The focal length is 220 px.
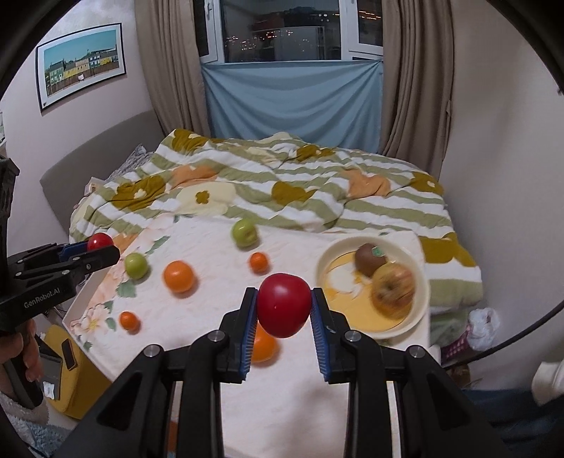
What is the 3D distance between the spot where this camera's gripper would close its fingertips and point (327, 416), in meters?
0.210

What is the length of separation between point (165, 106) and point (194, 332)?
5.808 ft

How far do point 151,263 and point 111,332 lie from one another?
17.7cm

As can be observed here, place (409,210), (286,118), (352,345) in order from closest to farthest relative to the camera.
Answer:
(352,345)
(409,210)
(286,118)

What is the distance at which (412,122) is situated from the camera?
102.0 cm

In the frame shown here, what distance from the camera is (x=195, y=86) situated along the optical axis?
114.9cm

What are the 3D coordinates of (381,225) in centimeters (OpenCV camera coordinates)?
(35.5, -5.5, 71.8)

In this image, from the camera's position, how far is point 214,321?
1.037 feet

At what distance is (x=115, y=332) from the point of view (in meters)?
0.288

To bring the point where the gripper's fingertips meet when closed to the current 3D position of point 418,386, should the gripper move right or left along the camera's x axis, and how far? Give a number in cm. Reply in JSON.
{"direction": "right", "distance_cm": 4.0}

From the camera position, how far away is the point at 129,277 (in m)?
0.381

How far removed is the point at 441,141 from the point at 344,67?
0.775m

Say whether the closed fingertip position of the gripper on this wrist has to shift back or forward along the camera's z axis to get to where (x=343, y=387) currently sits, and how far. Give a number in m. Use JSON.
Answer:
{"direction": "forward", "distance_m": 0.103}

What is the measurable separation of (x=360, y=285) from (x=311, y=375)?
0.553 ft

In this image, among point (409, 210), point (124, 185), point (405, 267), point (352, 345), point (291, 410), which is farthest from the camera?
point (124, 185)

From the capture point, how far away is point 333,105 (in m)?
1.256

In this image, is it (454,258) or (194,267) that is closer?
(194,267)

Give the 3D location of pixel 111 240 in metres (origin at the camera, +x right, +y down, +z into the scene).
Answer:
(-0.164, 0.000, 0.161)

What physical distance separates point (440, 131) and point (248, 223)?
1295mm

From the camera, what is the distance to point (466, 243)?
29.60 inches

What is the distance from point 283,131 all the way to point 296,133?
179mm

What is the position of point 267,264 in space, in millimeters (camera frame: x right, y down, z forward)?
(-25, 41, 372)

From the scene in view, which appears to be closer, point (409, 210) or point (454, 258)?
point (454, 258)

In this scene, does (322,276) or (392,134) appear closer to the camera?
(322,276)

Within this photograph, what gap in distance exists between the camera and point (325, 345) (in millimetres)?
73

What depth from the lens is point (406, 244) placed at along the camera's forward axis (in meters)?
0.395

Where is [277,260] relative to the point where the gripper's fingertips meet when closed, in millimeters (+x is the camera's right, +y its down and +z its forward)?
(-10, -1, 272)
